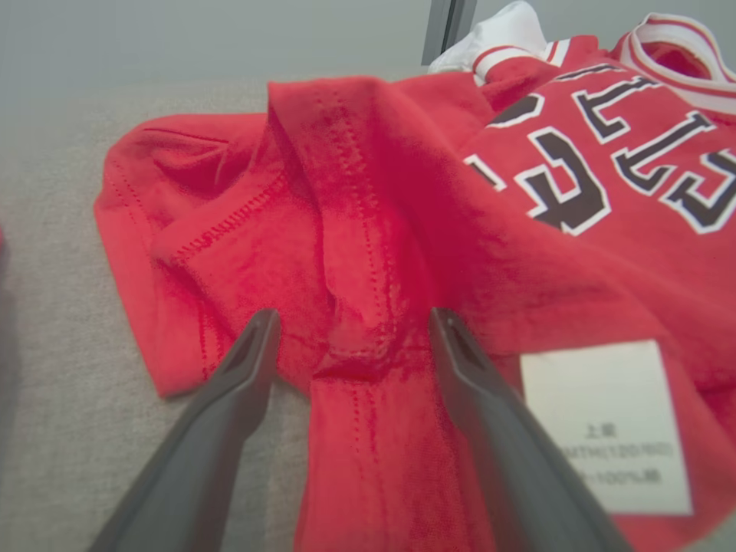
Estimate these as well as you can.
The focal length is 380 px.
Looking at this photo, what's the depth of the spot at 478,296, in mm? 92
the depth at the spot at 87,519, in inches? 3.3
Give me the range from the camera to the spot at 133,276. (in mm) 122
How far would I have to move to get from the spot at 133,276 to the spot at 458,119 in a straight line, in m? 0.127
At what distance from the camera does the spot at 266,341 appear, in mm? 88
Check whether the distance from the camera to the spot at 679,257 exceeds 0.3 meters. No
